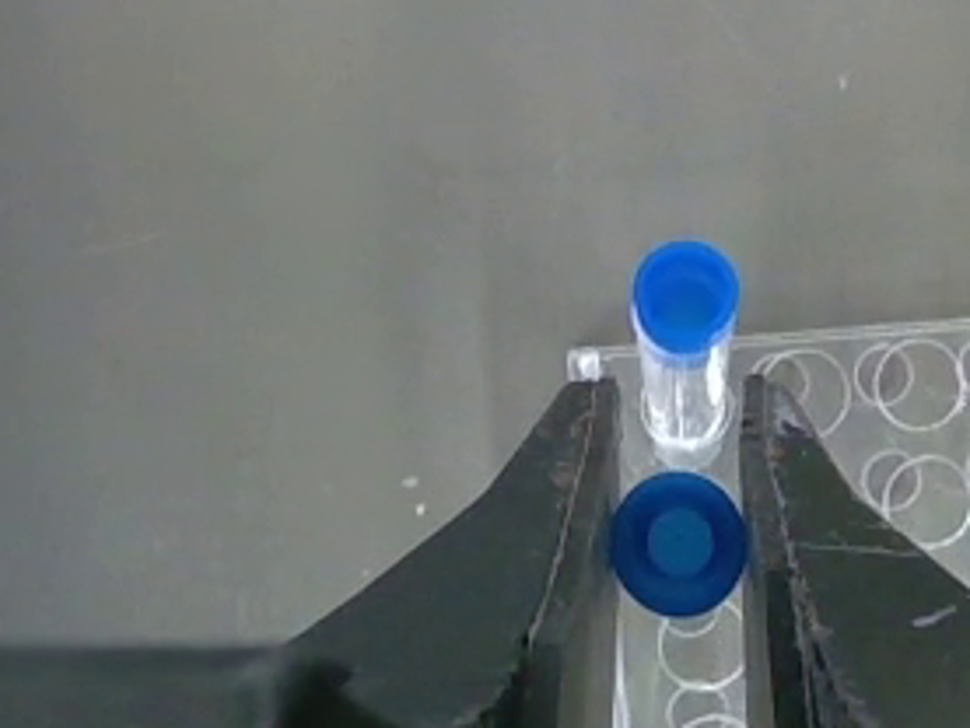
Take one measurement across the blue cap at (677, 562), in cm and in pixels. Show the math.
True size ≈ 1.3 cm
Edge pixels: (677, 474), (677, 617)
Apparent size = 617 - 474 = 143 px
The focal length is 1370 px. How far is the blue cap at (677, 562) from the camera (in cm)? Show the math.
Distance from the camera = focal length * true size / apparent size = 1370 * 1.3 / 143 = 12.5 cm
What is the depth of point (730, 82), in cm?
25.4
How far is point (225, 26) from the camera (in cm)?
24.9
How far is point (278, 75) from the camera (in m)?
0.249
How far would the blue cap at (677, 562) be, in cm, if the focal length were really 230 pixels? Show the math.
Distance from the camera = focal length * true size / apparent size = 230 * 1.3 / 143 = 2.1 cm
